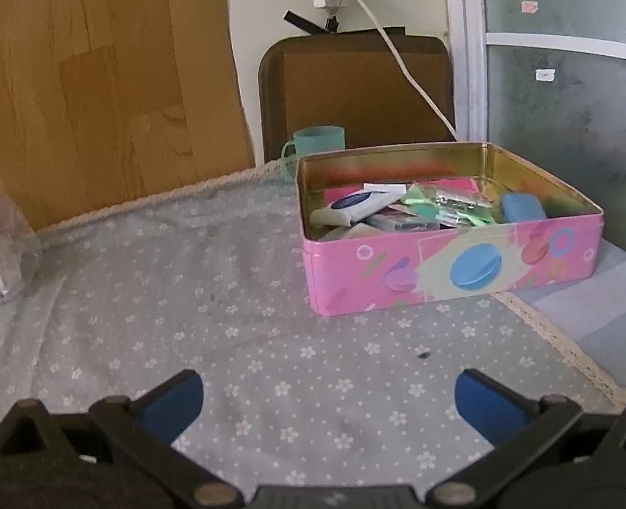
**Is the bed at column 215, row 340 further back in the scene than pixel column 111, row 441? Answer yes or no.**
yes

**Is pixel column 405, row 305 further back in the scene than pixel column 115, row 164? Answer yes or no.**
no

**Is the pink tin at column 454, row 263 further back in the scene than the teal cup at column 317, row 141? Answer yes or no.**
no

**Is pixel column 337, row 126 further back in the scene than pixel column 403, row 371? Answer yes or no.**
yes

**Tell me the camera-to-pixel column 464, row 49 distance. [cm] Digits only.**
65.6

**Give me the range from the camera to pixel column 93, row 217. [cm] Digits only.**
58.3

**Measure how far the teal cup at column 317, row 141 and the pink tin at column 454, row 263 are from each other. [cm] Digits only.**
35.5

